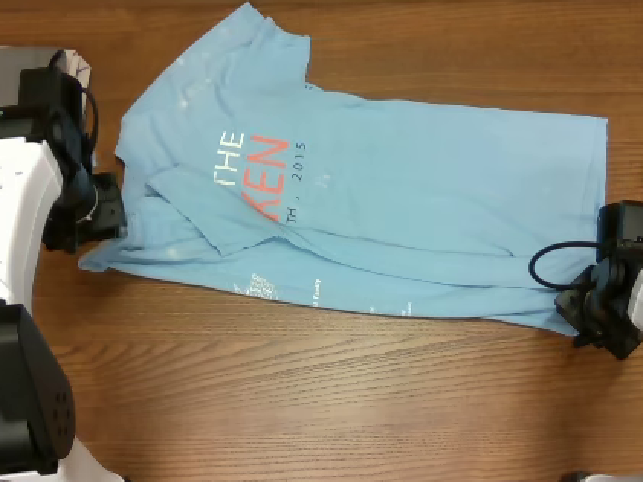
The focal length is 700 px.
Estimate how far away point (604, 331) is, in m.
0.79
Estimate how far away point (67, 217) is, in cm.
71.4
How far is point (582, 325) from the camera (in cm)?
82.1
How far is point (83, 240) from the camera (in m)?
0.76
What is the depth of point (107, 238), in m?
0.78
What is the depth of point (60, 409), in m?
0.49
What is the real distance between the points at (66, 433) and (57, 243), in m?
0.30
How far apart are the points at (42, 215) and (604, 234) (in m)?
0.57
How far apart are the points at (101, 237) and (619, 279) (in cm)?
53.7
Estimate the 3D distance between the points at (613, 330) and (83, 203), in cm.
58.6
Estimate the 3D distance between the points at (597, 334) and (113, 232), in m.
0.57
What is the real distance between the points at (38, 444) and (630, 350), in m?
0.64
